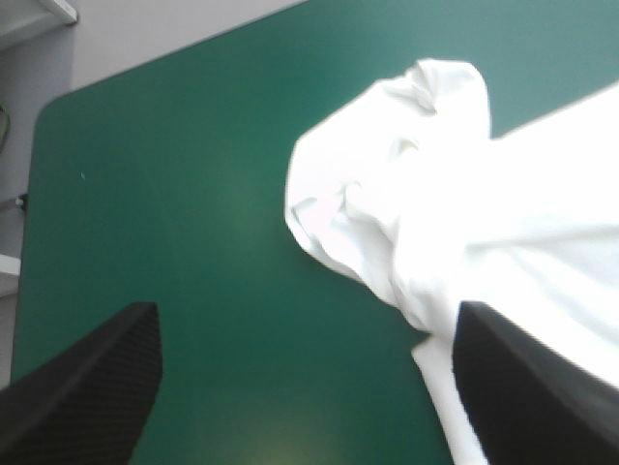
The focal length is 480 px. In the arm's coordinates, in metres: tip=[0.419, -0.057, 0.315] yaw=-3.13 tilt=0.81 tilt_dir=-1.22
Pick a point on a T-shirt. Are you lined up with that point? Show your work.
T-shirt: pixel (425, 194)
Going straight down, the gripper lands at: (427, 375)
Gap right in the picture: about 0.016 m
Gap up in the picture: about 0.130 m
Picture right, in the arm's axes = (cos(yaw), sin(yaw)) = (cos(-3.13), sin(-3.13)) = (-1.000, -0.012)
Picture up, in the arm's axes = (-sin(yaw), cos(yaw)) = (0.012, -1.000)
Move = gap right * picture right + gap up * picture up = 0.016 * (-1.000, -0.012) + 0.130 * (0.012, -1.000) = (-0.014, -0.130) m
Target = tip + move = (0.419, -0.057) + (-0.014, -0.130) = (0.405, -0.187) m
Length of the move = sqrt((-0.014)^2 + (-0.130)^2) = 0.131 m
Lined up (within 0.02 m)? 0.131 >= 0.02, so no
